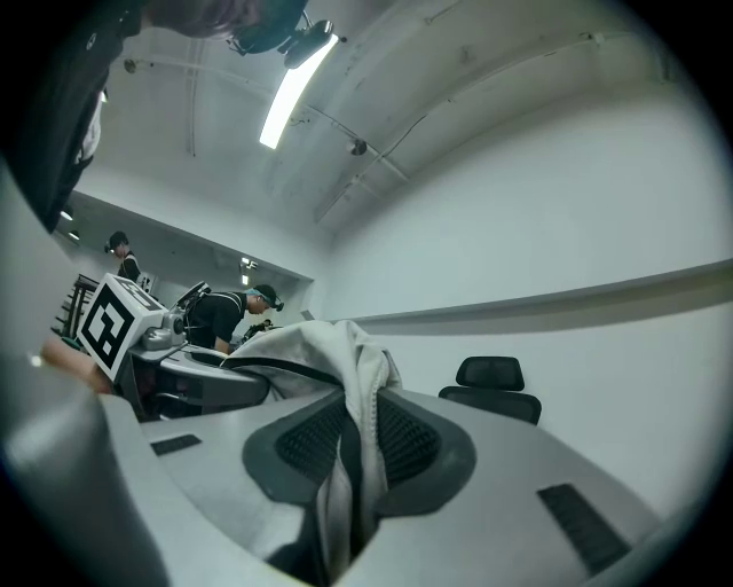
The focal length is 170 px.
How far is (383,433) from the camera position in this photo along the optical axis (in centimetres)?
9.0

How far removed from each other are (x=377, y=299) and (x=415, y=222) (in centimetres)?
80.2

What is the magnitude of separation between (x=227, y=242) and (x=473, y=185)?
284.4 cm

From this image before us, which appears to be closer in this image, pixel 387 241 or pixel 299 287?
pixel 387 241

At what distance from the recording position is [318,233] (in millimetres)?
2921

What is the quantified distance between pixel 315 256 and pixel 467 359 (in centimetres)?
260.7

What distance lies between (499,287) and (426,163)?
1.660 metres

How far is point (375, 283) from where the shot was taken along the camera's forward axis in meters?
1.696

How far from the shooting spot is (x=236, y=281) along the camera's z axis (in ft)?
11.766

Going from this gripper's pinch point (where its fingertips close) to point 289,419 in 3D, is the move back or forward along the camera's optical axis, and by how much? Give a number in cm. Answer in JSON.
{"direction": "back", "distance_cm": 4.4}

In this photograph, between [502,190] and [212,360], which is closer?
[212,360]

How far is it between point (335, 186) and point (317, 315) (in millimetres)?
1938

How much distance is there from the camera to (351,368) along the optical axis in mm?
110

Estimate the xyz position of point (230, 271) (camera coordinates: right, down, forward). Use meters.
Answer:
(-3.256, -0.554, 3.506)

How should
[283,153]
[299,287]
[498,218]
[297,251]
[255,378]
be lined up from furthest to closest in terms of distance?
1. [299,287]
2. [297,251]
3. [283,153]
4. [498,218]
5. [255,378]

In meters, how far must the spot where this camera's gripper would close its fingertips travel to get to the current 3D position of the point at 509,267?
1.044

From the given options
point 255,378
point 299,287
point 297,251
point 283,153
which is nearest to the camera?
point 255,378

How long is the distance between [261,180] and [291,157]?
2.355 ft

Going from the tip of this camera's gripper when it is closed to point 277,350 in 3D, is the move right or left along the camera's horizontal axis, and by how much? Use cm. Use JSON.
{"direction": "left", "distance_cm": 7.1}

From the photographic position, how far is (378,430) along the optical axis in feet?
0.311

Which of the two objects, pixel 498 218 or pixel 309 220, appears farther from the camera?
pixel 309 220

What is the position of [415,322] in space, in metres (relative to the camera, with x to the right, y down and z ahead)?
(0.388, 0.229, 1.355)

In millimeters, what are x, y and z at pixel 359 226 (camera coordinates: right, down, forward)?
(-116, -1007, 2469)

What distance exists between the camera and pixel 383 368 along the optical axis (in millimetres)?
110

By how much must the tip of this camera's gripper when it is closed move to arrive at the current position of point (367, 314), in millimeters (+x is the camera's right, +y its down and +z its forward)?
(9, 142, 1528)

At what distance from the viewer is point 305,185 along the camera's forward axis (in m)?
2.263

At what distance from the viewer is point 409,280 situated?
4.441 feet
